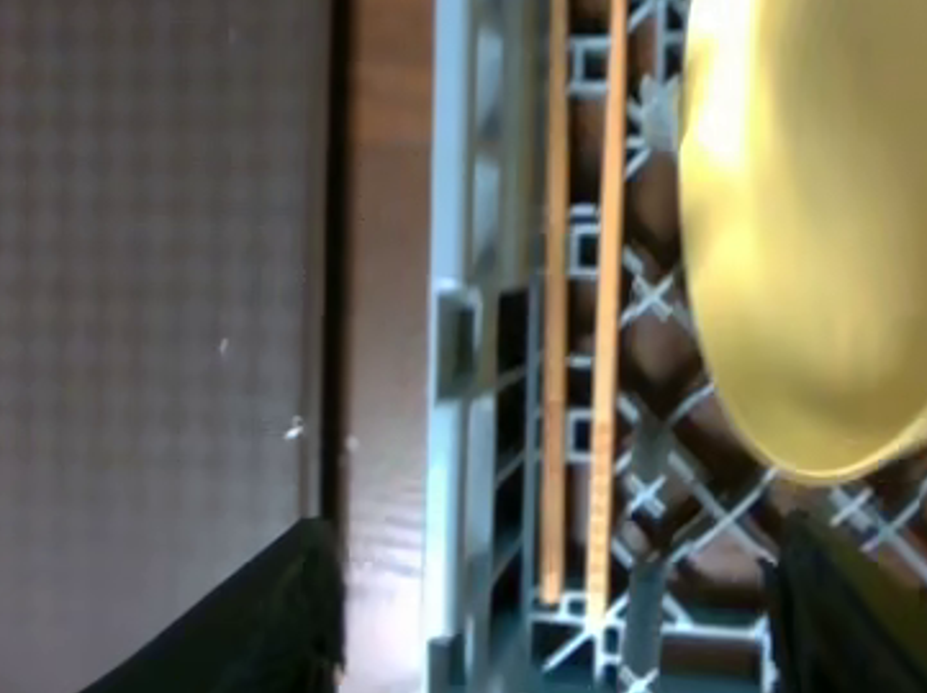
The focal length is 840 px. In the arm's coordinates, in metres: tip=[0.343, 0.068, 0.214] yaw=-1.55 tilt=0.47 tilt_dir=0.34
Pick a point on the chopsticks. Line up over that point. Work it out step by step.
Chopsticks: at (612, 265)
Where the gripper would land: (634, 384)
Error right in the picture ≈ -0.007 m
Error up in the picture ≈ 0.043 m
Picture right, in the arm's axes = (cos(yaw), sin(yaw)) = (cos(-1.55), sin(-1.55)) = (0.021, -1.000)
Picture up, in the arm's axes = (-sin(yaw), cos(yaw)) = (1.000, 0.021)
Move = error right · picture right + error up · picture up = -0.007 · (0.021, -1.000) + 0.043 · (1.000, 0.021) = (0.043, 0.008) m
New position = tip + move = (0.343, 0.068) + (0.043, 0.008) = (0.386, 0.076) m
Distance to move = √(0.043² + 0.008²) = 0.044 m
Lined up already (within 0.02 m)? 0.044 ≥ 0.02, so no
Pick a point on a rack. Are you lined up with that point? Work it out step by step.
Rack: at (460, 209)
Where the gripper would land: (634, 384)
Error right in the picture ≈ -0.043 m
Error up in the picture ≈ 0.056 m
Picture right, in the arm's axes = (cos(yaw), sin(yaw)) = (cos(-1.55), sin(-1.55)) = (0.021, -1.000)
Picture up, in the arm's axes = (-sin(yaw), cos(yaw)) = (1.000, 0.021)
Move = error right · picture right + error up · picture up = -0.043 · (0.021, -1.000) + 0.056 · (1.000, 0.021) = (0.055, 0.044) m
New position = tip + move = (0.343, 0.068) + (0.055, 0.044) = (0.398, 0.112) m
Distance to move = √(0.055² + 0.044²) = 0.070 m
Lined up (within 0.02 m)? 0.070 ≥ 0.02, so no
